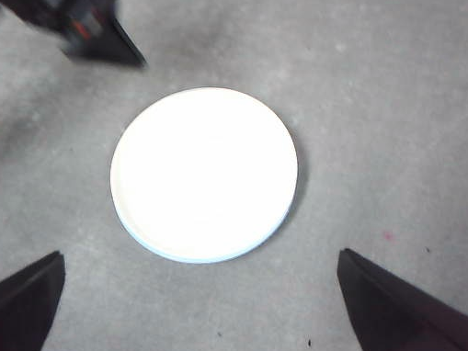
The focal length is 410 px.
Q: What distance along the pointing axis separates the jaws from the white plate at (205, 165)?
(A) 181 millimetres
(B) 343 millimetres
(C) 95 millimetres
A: B
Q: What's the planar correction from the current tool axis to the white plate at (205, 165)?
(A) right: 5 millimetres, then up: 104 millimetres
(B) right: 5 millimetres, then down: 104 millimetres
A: B
